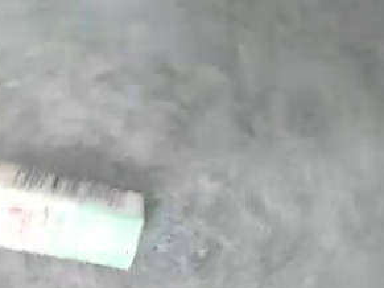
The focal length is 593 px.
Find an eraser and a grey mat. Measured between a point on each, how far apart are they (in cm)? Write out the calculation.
Eraser: pixel (19, 209), depth ≈ 14.5 cm
Grey mat: pixel (341, 114), depth ≈ 14.8 cm
Difference across the image ≈ 8.3 cm
Depth difference = 14.8 − 14.5 = 0.3 cm
Total distance = √(difference across the image² + depth difference²) = √(8.3² + 0.3²) = 8.3 cm
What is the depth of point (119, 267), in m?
0.16
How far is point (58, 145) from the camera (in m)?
0.15
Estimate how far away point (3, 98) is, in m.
0.14
